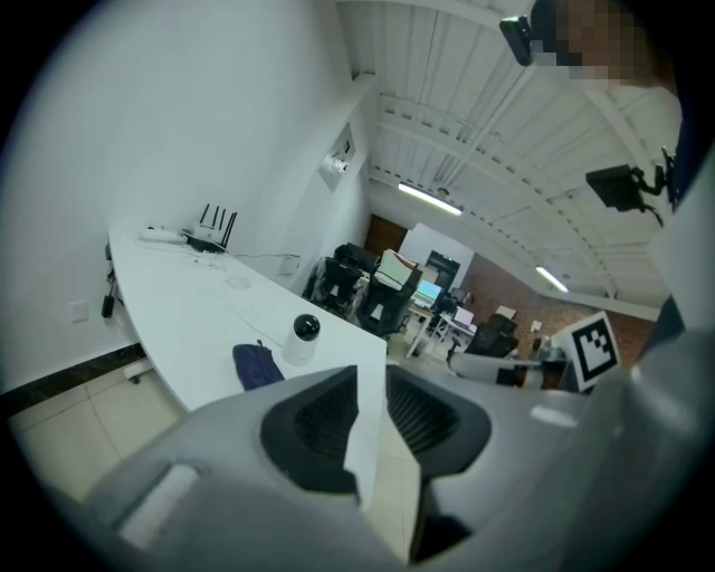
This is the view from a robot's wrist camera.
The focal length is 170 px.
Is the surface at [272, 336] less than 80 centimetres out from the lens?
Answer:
yes
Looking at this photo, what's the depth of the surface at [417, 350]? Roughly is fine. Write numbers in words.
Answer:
two hundred forty-three centimetres
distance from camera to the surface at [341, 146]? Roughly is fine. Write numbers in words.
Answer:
one hundred thirty-four centimetres
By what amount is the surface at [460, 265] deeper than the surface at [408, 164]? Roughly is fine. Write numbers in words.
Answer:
one hundred seventy-eight centimetres
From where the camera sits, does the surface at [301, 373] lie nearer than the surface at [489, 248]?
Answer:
yes
